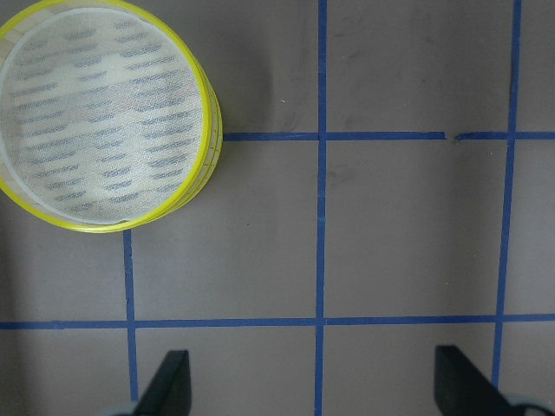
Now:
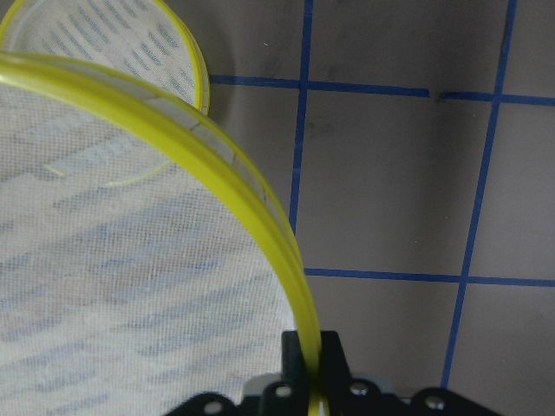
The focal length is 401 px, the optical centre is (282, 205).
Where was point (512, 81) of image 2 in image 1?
[524, 118]
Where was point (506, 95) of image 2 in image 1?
[521, 132]
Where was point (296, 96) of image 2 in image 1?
[315, 148]
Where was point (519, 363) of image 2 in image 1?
out of view
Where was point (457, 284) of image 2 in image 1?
[493, 324]
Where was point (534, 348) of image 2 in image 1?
out of view
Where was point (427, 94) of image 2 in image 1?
[443, 137]
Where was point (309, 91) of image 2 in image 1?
[328, 142]
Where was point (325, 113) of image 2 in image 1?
[345, 162]
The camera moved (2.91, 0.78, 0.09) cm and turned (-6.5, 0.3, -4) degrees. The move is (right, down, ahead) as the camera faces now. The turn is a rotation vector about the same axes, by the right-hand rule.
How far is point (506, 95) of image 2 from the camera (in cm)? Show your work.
Match in image 1: (521, 132)
Lens distortion: small
With the camera's turn undone = (521, 132) rotated by (6.5, -0.3, 4) degrees = (530, 102)
Shift in x = 530 - 506 = 24 px
Pixels from centre = 530 - 282 = 248 px
Depth = (focal length * move right - pixels from centre * move ahead) / shift = (401 * 2.91 - 248 * 0.09) / 24 = (1166.91 - 22.32) / 24 = 1144.59 / 24 = 47.7 cm
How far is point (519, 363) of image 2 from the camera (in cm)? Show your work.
Match in image 1: out of view, so can't triangulate
Estimated depth ~ 57.3 cm
